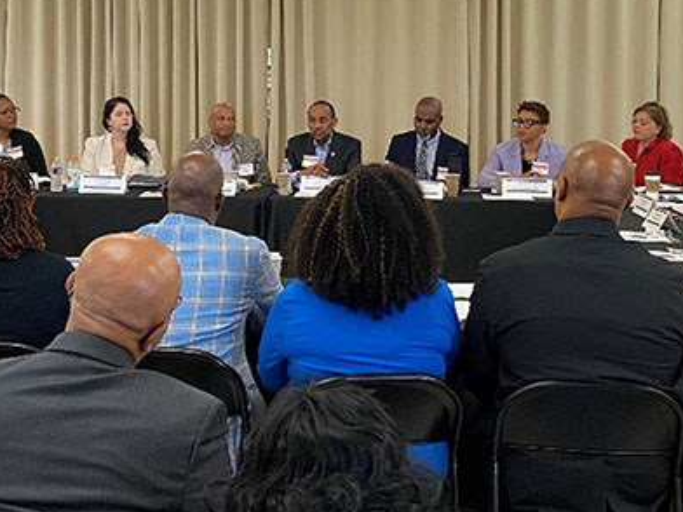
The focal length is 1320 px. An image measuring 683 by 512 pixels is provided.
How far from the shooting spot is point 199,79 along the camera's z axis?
8881 millimetres

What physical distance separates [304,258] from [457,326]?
39cm

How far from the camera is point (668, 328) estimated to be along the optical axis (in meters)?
2.82

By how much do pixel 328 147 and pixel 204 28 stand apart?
1.59 metres

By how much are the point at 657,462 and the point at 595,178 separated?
74 centimetres

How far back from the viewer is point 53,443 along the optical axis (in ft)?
6.24

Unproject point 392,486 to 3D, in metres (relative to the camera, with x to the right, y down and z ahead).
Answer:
(0.05, 0.23, 1.31)

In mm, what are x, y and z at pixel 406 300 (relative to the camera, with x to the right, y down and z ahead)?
(142, 97, 2867)

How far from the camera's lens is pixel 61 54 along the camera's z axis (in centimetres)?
889

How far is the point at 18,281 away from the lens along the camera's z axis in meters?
3.16

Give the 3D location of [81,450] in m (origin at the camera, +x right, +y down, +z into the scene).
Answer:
(-0.38, 0.28, 1.89)

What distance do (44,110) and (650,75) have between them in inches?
161

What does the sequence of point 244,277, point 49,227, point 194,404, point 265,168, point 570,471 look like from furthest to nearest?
1. point 265,168
2. point 49,227
3. point 244,277
4. point 570,471
5. point 194,404

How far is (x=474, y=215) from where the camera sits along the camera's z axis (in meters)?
6.51

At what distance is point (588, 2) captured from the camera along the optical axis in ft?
28.9

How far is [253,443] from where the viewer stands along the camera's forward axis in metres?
1.37

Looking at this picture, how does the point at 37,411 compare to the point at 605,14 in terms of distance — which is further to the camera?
the point at 605,14

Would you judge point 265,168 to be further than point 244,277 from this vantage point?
Yes

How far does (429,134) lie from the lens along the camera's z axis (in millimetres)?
7746

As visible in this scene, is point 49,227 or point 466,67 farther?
point 466,67

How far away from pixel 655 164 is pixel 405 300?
504 cm

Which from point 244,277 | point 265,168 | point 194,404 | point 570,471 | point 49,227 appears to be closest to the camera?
point 194,404

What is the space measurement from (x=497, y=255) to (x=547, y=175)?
14.0 feet
